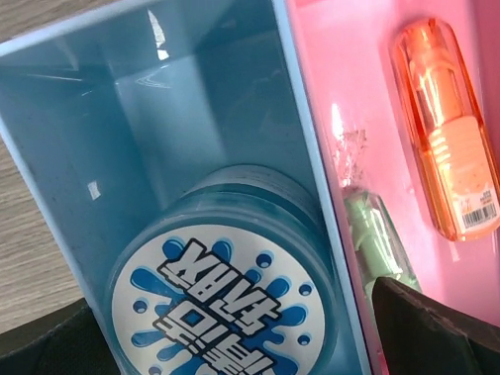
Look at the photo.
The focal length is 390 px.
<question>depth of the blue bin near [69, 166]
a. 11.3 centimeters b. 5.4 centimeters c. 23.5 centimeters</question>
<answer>a</answer>
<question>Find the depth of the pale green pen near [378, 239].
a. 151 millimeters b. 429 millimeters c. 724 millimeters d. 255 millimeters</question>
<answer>a</answer>
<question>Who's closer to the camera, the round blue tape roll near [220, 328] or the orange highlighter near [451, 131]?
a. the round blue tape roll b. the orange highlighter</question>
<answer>a</answer>
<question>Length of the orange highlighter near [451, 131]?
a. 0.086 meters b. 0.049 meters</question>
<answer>a</answer>
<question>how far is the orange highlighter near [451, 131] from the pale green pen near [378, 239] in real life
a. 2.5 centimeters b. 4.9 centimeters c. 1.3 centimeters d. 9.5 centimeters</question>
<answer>b</answer>
